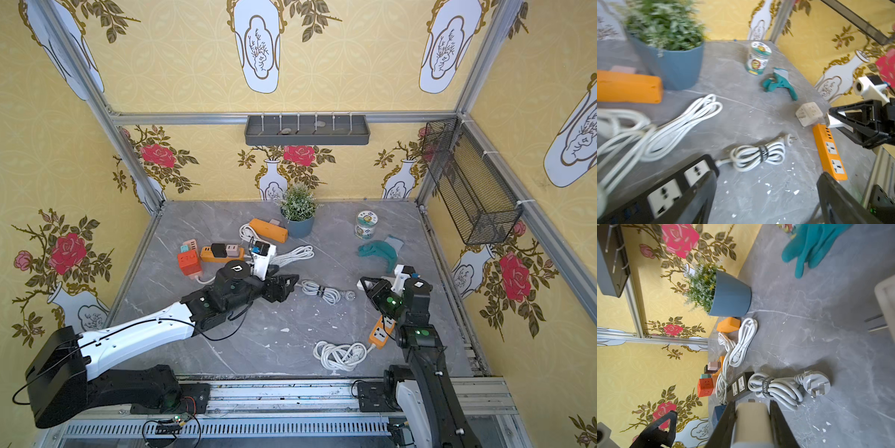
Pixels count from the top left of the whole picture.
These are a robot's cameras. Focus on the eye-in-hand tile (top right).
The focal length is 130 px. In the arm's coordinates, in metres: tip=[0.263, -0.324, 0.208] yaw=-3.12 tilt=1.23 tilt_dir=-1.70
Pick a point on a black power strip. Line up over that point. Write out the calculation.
Black power strip: pixel (666, 193)
Where the gripper would land: (723, 207)
Offset right in the image: about -0.093 m
Offset up in the image: about 0.011 m
Image right, in the arm's axes = (cos(yaw), sin(yaw)) = (cos(-3.12), sin(-3.12)) = (-1.000, -0.022)
Image up, in the arm's axes = (-sin(yaw), cos(yaw)) = (0.022, -1.000)
Move = offset right * image right + offset up * image up = -0.093 * (-1.000, -0.022) + 0.011 * (0.022, -1.000) = (0.093, -0.009) m
Goal = tip + move = (0.263, -0.324) + (0.093, -0.009) = (0.356, -0.333) m
Length of the move = sqrt(0.093^2 + (-0.009)^2) = 0.093 m
Lined up to begin with (within 0.02 m)? 0.093 >= 0.02, so no
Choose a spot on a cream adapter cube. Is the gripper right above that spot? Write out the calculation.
Cream adapter cube: pixel (808, 114)
Where the gripper would land: (723, 207)
Offset right in the image: about 0.208 m
Offset up in the image: about 0.222 m
Image right, in the arm's axes = (cos(yaw), sin(yaw)) = (cos(-3.12), sin(-3.12)) = (-1.000, -0.022)
Image up, in the arm's axes = (-sin(yaw), cos(yaw)) = (0.022, -1.000)
Move = offset right * image right + offset up * image up = 0.208 * (-1.000, -0.022) + 0.222 * (0.022, -1.000) = (-0.203, -0.227) m
Goal = tip + move = (0.263, -0.324) + (-0.203, -0.227) = (0.060, -0.551) m
Length of the move = sqrt((-0.203)^2 + (-0.227)^2) = 0.305 m
Lined up (within 0.02 m)? 0.305 >= 0.02, so no
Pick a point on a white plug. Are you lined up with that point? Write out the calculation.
White plug: pixel (834, 122)
Where the gripper would land: (723, 207)
Offset right in the image: about 0.159 m
Offset up in the image: about 0.113 m
Image right, in the arm's axes = (cos(yaw), sin(yaw)) = (cos(-3.12), sin(-3.12)) = (-1.000, -0.022)
Image up, in the arm's axes = (-sin(yaw), cos(yaw)) = (0.022, -1.000)
Move = offset right * image right + offset up * image up = 0.159 * (-1.000, -0.022) + 0.113 * (0.022, -1.000) = (-0.157, -0.116) m
Goal = tip + move = (0.263, -0.324) + (-0.157, -0.116) = (0.106, -0.440) m
Length of the move = sqrt((-0.157)^2 + (-0.116)^2) = 0.195 m
Lined up (within 0.02 m)? 0.195 >= 0.02, so no
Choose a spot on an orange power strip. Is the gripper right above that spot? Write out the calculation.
Orange power strip: pixel (832, 152)
Where the gripper would land: (723, 207)
Offset right in the image: about 0.283 m
Offset up in the image: about 0.128 m
Image right, in the arm's axes = (cos(yaw), sin(yaw)) = (cos(-3.12), sin(-3.12)) = (-1.000, -0.022)
Image up, in the arm's axes = (-sin(yaw), cos(yaw)) = (0.022, -1.000)
Move = offset right * image right + offset up * image up = 0.283 * (-1.000, -0.022) + 0.128 * (0.022, -1.000) = (-0.280, -0.134) m
Goal = tip + move = (0.263, -0.324) + (-0.280, -0.134) = (-0.017, -0.458) m
Length of the move = sqrt((-0.280)^2 + (-0.134)^2) = 0.310 m
Lined up (within 0.02 m)? 0.310 >= 0.02, so no
